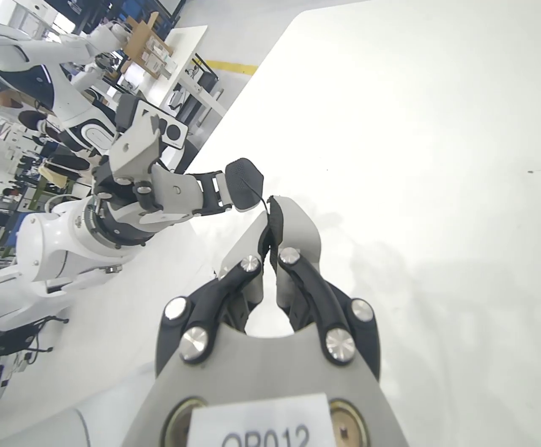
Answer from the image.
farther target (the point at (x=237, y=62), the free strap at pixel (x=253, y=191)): the point at (x=237, y=62)
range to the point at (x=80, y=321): 2.13 metres
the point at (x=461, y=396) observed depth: 0.16 metres
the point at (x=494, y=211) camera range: 0.18 metres
